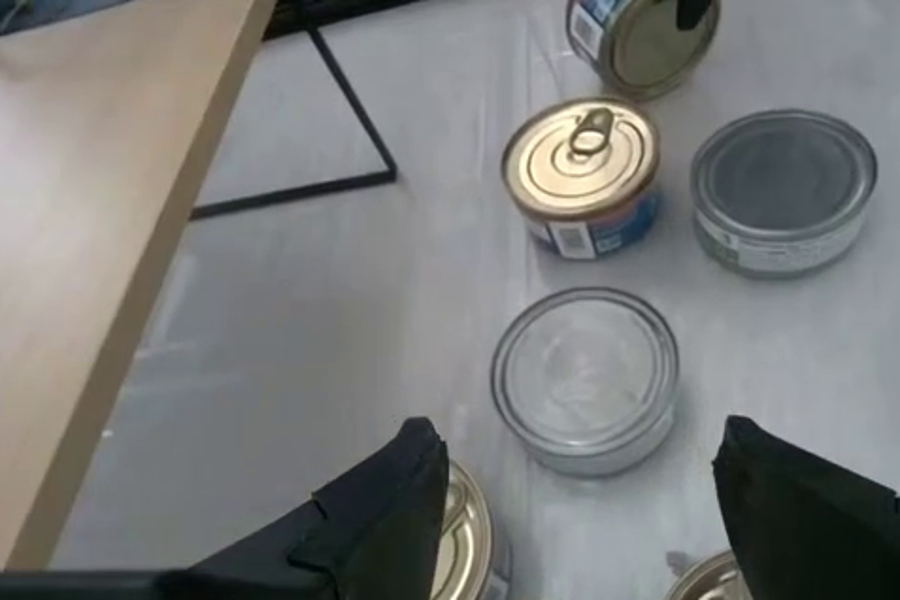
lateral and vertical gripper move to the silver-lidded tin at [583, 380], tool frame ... Right by 1.6 cm, then down by 5.2 cm.
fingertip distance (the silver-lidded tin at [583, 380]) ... 16.5 cm.
